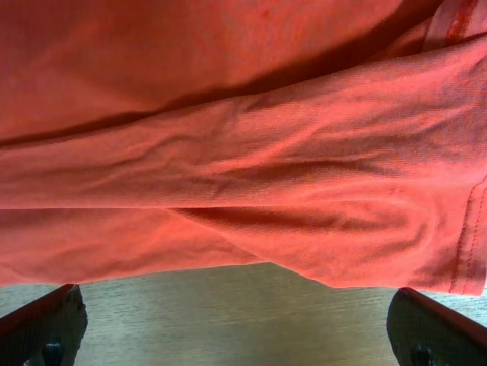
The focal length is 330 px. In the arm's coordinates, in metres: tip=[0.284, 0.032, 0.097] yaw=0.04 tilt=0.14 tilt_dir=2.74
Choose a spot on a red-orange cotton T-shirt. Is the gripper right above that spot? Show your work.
Red-orange cotton T-shirt: at (154, 136)
Where the gripper would land: (260, 176)
Offset right in the picture ≈ -0.063 m
Offset up in the picture ≈ 0.021 m
Picture right, in the arm's axes = (cos(yaw), sin(yaw)) = (cos(0.04), sin(0.04)) = (0.999, 0.040)
Picture up, in the arm's axes = (-sin(yaw), cos(yaw)) = (-0.040, 0.999)
Move = offset right * picture right + offset up * picture up = -0.063 * (0.999, 0.040) + 0.021 * (-0.040, 0.999) = (-0.064, 0.018) m
Goal = tip + move = (0.284, 0.032) + (-0.064, 0.018) = (0.220, 0.050) m
Distance to move = sqrt((-0.064)^2 + 0.018^2) = 0.066 m
Lined up (within 0.02 m)? 0.066 >= 0.02, so no
